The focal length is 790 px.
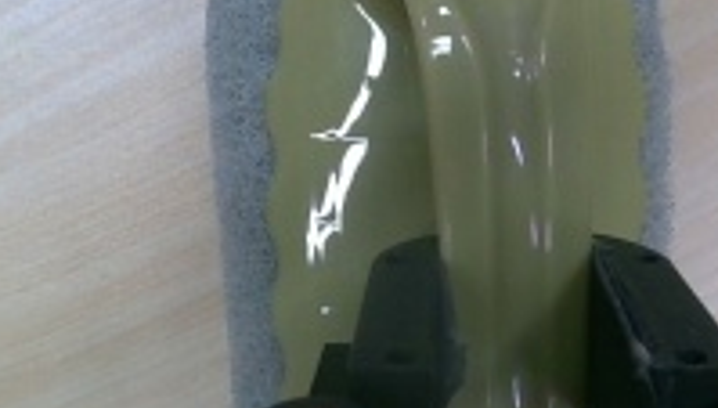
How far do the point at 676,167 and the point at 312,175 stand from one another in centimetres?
11.9

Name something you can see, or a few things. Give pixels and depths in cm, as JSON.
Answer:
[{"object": "olive-green scrubber", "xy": [470, 182], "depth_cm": 9.5}]

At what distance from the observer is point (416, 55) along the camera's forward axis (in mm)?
101

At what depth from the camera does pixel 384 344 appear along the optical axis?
77mm

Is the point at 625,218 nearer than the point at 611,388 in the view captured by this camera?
No

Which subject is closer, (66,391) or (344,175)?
(344,175)

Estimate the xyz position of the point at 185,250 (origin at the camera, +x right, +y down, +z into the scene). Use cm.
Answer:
(-4.0, 1.1, 18.7)

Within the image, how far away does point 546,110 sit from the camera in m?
0.096

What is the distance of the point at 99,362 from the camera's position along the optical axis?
0.190m

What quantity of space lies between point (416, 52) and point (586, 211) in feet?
0.095

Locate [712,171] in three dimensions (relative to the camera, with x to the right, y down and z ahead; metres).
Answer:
(0.091, -0.009, 0.194)

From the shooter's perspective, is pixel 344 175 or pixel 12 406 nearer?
pixel 344 175

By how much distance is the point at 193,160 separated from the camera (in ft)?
0.602

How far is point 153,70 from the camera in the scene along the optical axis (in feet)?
0.589

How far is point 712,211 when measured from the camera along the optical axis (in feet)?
0.642

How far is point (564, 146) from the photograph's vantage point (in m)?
0.096

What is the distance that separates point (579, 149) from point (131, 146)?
4.54 inches
